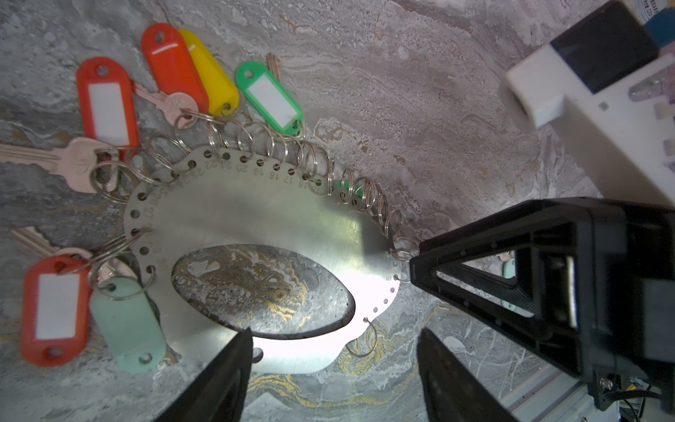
Operator: If the green tag at 268,95 stays put and the red tag at 162,43 is nudged sideways toward it, is the red tag at 162,43 nudged left or right?
Robot: right
Operator: If the image were mirrored left-to-right, which side would the green tag at 268,95 be on relative to the red tag at 162,43, left or right?
Robot: left
